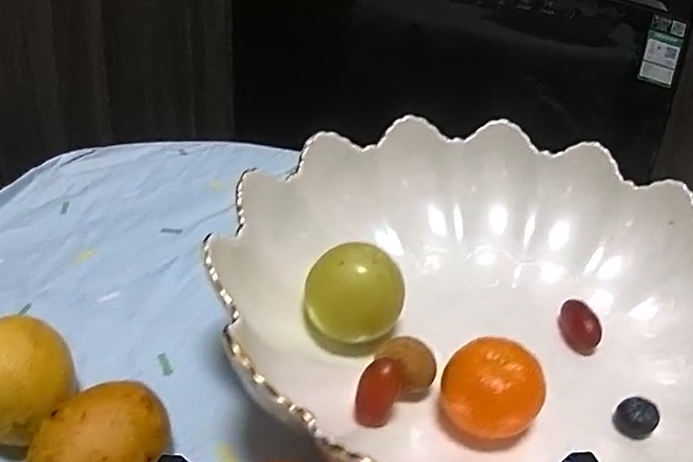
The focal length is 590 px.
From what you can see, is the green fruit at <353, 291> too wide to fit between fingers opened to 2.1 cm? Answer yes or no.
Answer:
yes
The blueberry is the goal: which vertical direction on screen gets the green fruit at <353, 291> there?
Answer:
down
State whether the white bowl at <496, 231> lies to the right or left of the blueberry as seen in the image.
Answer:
left
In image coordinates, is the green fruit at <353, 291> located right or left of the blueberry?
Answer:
left
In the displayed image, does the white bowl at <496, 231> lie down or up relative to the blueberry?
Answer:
up
